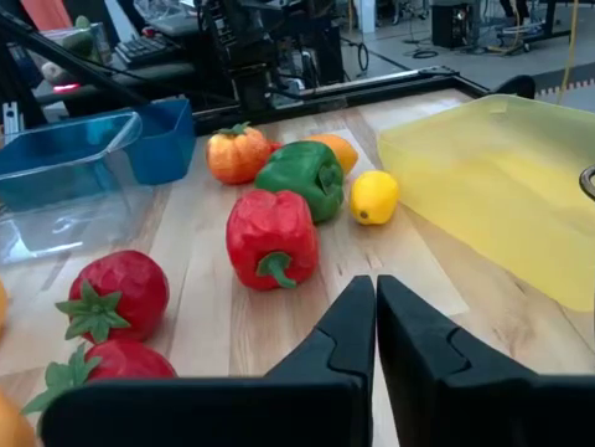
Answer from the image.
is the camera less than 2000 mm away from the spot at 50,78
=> Yes
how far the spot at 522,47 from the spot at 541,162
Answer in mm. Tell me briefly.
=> Looks like 4259 mm.
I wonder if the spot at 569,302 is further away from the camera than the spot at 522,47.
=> No
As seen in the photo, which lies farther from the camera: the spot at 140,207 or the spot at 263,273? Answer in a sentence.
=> The spot at 140,207 sits farther back.
